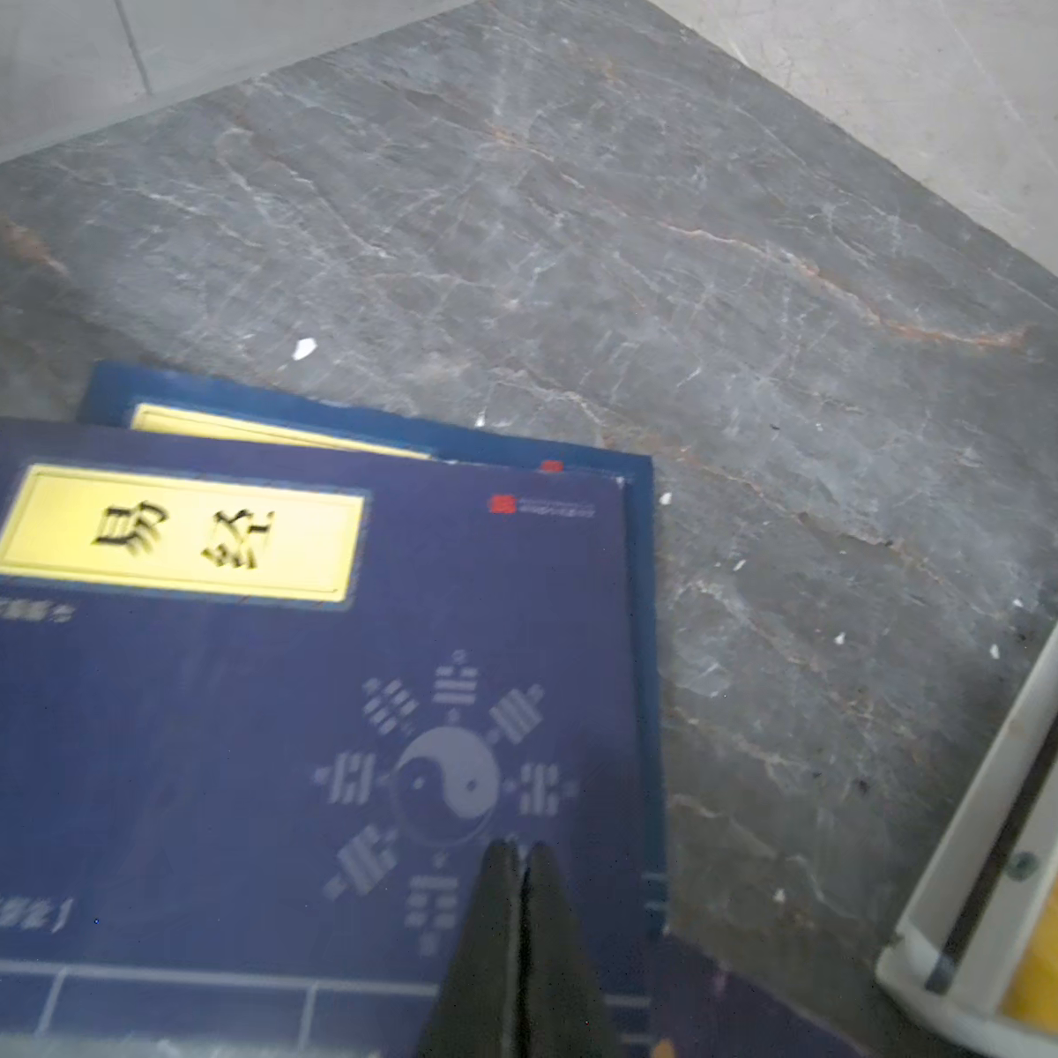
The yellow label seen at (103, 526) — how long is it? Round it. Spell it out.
nine centimetres
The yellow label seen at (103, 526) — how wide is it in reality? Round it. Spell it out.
three centimetres
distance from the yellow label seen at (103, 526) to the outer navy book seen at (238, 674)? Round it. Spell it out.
six centimetres
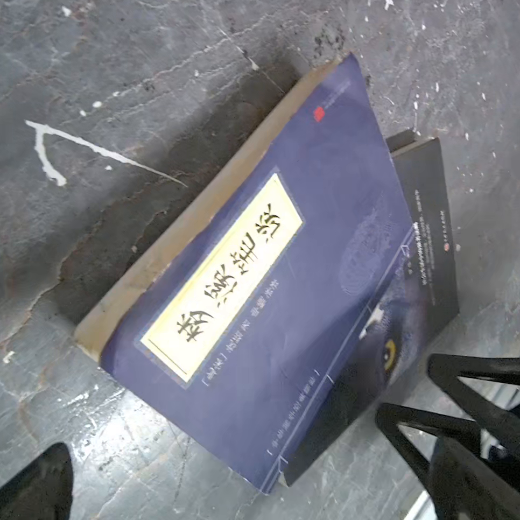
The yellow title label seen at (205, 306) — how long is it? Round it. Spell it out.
nine centimetres
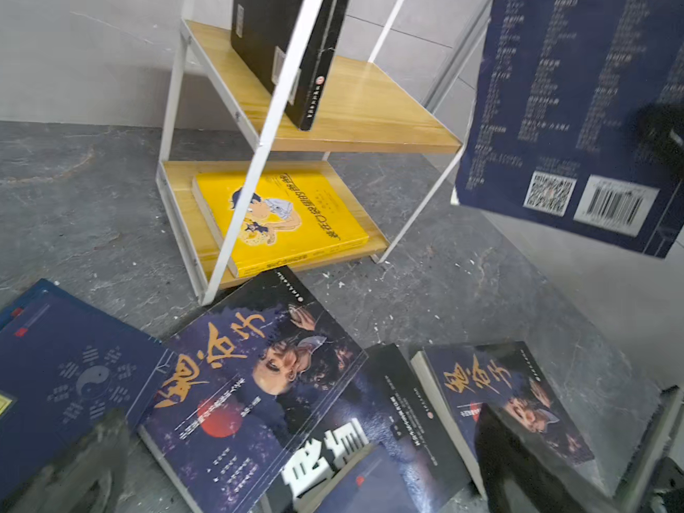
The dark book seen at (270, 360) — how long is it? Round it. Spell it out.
twenty-one centimetres
